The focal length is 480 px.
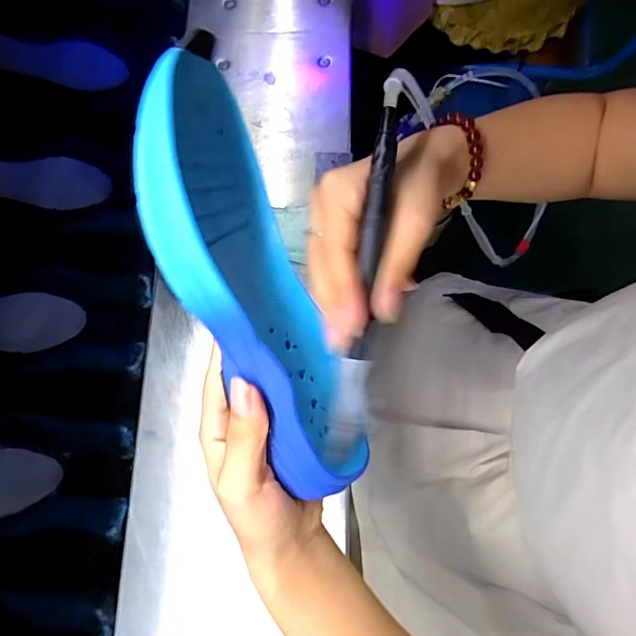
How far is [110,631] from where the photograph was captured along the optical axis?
54.3 centimetres

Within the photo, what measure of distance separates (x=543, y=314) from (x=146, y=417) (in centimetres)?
42.6

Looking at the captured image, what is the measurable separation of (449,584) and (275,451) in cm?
31.7

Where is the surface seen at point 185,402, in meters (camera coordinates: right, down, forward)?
(-0.148, 0.093, 0.538)

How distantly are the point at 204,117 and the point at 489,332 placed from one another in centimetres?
33.7

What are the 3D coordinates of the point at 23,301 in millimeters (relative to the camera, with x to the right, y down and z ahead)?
(-365, -21, 592)

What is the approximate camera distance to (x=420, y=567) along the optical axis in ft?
1.587

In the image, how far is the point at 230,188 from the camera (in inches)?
10.53

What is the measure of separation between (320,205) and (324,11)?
0.598 meters

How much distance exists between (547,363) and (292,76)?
525 millimetres

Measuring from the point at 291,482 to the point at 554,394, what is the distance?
0.163 m

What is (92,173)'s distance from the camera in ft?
2.129

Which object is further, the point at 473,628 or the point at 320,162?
the point at 320,162

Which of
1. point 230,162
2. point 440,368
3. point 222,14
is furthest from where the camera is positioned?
point 222,14

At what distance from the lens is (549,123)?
13.31 inches

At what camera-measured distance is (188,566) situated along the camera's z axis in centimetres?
51.3

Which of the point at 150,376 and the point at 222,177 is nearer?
the point at 222,177

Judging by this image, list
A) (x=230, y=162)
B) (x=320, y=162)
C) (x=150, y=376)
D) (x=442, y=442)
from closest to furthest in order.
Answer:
(x=230, y=162) → (x=442, y=442) → (x=150, y=376) → (x=320, y=162)

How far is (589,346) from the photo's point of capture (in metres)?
0.279

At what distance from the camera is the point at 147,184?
0.690ft

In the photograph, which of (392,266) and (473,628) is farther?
(473,628)

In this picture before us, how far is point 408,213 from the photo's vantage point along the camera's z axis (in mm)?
248

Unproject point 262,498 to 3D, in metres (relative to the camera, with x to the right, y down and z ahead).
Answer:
(-0.027, 0.089, 0.242)
